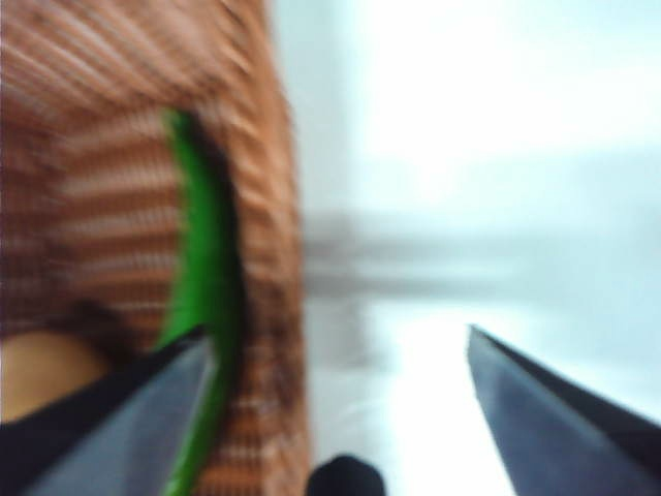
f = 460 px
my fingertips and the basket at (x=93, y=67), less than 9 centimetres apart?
No
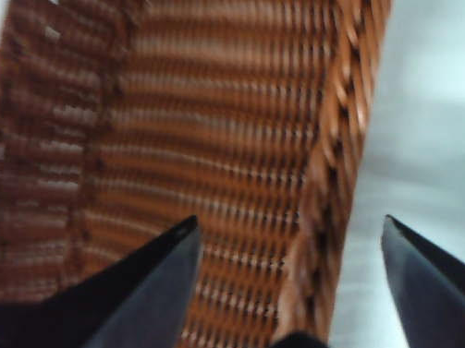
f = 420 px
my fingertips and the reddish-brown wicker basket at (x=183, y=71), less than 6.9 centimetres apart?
No
